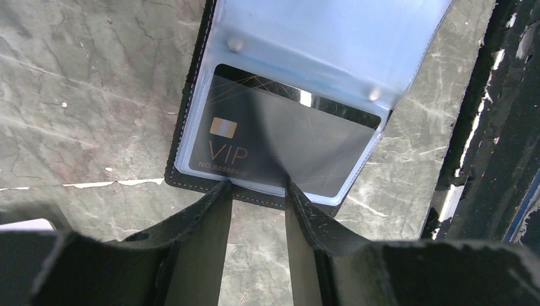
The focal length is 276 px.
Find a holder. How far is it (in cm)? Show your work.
Position in the image: (191, 159)
Opposite edges: (193, 60), (392, 110)
Size in pixels = sqrt((392 - 193)^2 + (110 - 60)^2) = 205 px
Actual size ≈ 9.9 cm
Distance = focal length * actual size / size in pixels = 276 * 9.9 / 205 = 13.3 cm
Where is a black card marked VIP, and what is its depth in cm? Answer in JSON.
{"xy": [280, 144], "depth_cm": 13.7}
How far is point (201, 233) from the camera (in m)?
0.081
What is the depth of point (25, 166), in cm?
13.5
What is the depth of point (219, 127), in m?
0.129
